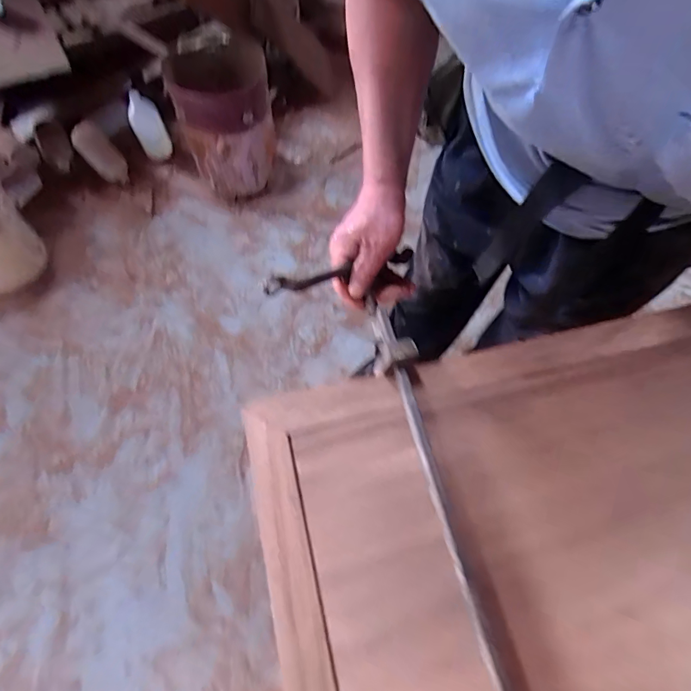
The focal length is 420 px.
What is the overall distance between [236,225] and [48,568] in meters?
1.039

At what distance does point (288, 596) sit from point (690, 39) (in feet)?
1.316

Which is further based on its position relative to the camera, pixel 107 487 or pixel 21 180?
pixel 21 180

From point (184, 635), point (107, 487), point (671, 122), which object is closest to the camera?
point (671, 122)

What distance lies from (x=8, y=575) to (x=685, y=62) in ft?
4.384

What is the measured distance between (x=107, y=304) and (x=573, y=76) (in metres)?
1.297

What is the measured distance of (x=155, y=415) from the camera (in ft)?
3.689

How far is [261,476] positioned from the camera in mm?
354

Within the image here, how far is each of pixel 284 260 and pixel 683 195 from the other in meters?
1.151

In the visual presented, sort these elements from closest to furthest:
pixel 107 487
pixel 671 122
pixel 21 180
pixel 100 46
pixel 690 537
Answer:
1. pixel 671 122
2. pixel 690 537
3. pixel 107 487
4. pixel 21 180
5. pixel 100 46

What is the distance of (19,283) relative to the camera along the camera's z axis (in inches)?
47.97

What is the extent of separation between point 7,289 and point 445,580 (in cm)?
137.8

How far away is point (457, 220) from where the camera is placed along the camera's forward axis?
62.0 centimetres

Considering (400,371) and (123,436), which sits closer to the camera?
(400,371)

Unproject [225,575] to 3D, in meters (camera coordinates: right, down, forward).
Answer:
(-0.267, 0.514, 0.942)

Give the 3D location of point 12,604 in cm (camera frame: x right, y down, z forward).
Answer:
(-72.8, 56.7, 92.5)

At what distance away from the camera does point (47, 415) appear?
42.92 inches

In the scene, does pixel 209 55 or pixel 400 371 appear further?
pixel 209 55

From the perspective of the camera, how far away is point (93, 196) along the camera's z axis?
1.401 m

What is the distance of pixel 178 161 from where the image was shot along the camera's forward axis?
4.771ft

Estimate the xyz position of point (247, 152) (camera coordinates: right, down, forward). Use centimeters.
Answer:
(-30.2, -59.3, 129.9)

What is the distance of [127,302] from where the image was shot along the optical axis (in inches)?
49.18

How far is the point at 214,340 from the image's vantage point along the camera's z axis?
1.214 metres
